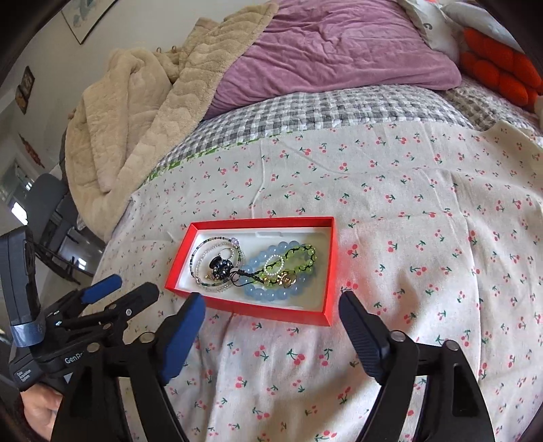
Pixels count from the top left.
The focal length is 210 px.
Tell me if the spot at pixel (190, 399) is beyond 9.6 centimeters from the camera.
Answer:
yes
